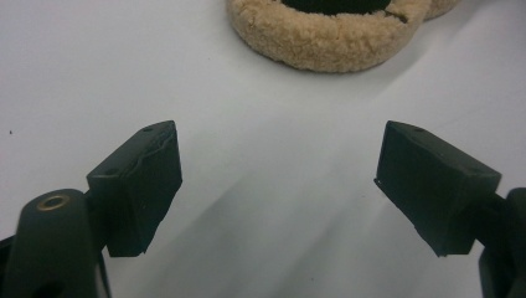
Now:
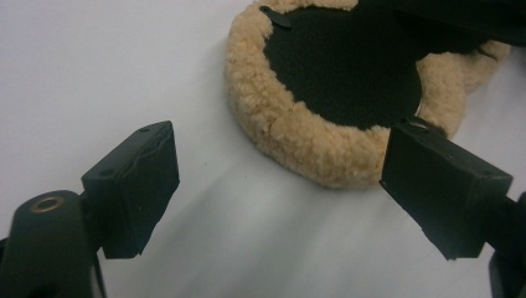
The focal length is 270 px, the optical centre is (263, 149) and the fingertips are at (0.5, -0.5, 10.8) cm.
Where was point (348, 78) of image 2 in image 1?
out of view
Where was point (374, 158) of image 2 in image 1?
[335, 33]
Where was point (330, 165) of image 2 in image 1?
[300, 40]
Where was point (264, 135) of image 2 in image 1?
[251, 29]
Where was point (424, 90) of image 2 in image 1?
out of view
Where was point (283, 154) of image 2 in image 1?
[266, 41]
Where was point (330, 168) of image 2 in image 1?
[300, 43]
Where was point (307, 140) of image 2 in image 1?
[279, 21]
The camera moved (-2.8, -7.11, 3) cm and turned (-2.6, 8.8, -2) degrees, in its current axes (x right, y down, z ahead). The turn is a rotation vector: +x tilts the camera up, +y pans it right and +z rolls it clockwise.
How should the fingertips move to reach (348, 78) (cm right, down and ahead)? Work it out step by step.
Match in image 1: out of view, so can't triangulate
Depth ~ 14.4 cm
Right of the camera = (x - centre x) * depth / focal length = (348 - 263) * 14.4 / 270 = 4.5 cm
Down from the camera = (y - centre y) * depth / focal length = (78 - 149) * 14.4 / 270 = -3.8 cm
From the fingertips = (right, down, depth) - fingertips = (4.5, -3.8, 14.4) - (0.5, -0.5, 10.8) = (4.0, -3.3, 3.6) cm
Between the fingers? no
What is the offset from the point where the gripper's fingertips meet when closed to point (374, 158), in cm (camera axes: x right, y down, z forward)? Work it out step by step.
Match in image 1: (335, 33)
Lens distortion: small
Without the rotation = (335, 33) rotated by (2.6, -8.8, 2) degrees = (297, 24)
Parallax in y = 24 - 158 = -134 px
Pixels from centre = 24 - 149 = -125 px
Depth = (focal length * move down - pixels from centre * move ahead) / parallax = (270 * (-7.11) - (-125) * 3) / (-134) = (-1919.7 - (-375)) / (-134) = -1544.7 / (-134) = 11.5 cm
Right of the camera = (x - centre x) * depth / focal length = (374 - 263) * 11.5 / 270 = 4.7 cm
Down from the camera = (y - centre y) * depth / focal length = (158 - 149) * 11.5 / 270 = 0.4 cm
From the fingertips = (right, down, depth) - fingertips = (4.7, 0.4, 11.5) - (0.5, -0.5, 10.8) = (4.2, 0.9, 0.7) cm
Between the fingers? maybe
